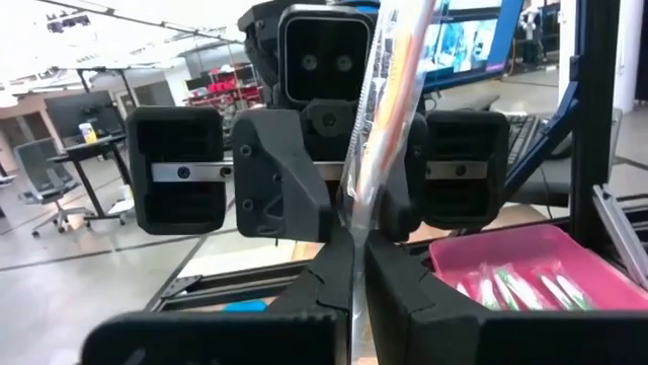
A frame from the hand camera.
[request] How do the surface at (347, 97) and the surface at (46, 189) compare, which is closer to the camera?
[reply] The surface at (347, 97).
[request] What distance is there between the surface at (46, 189) and the surface at (596, 145) (mm)?
[reply] 4611 mm.
[request] I'm trying to figure out if the surface at (596, 145) or the surface at (342, 142) is closer to the camera. Which?
[reply] The surface at (342, 142).
[request] How far away does the surface at (16, 79) sit from the point where this was shot (mm)?
[reply] 4309 mm.
